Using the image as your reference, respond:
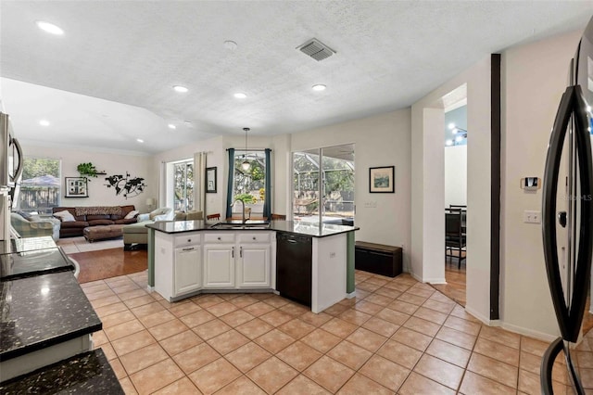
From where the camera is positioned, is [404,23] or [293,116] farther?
[293,116]

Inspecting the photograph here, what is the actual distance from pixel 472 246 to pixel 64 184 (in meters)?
10.4

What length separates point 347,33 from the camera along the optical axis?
2.23 metres

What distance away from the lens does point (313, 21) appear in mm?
2070

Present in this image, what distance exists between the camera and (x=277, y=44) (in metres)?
2.39

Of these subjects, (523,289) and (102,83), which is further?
(102,83)

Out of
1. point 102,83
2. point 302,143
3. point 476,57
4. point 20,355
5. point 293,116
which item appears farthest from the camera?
point 302,143

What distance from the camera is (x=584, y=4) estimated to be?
1.90 metres

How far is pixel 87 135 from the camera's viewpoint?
7.25 metres

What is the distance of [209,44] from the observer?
2396 mm

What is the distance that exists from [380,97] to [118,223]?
27.0ft

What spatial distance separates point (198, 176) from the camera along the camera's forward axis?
22.2 ft

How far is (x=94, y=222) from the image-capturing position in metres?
7.85

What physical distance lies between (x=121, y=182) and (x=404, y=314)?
964 cm

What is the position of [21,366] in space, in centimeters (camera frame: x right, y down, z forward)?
(-71, 44, 68)

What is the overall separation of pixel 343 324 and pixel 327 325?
0.16 metres

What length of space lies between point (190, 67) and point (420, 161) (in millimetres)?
3244

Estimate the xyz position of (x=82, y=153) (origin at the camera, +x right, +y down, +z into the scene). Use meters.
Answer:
(-6.76, -1.39, 8.36)

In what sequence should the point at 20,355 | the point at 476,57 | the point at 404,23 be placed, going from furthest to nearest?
the point at 476,57
the point at 404,23
the point at 20,355

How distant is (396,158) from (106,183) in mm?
9087

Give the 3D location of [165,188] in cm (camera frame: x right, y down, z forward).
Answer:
(-448, -30, 906)

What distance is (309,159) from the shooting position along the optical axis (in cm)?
574

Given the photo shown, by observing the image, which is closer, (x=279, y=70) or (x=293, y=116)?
(x=279, y=70)
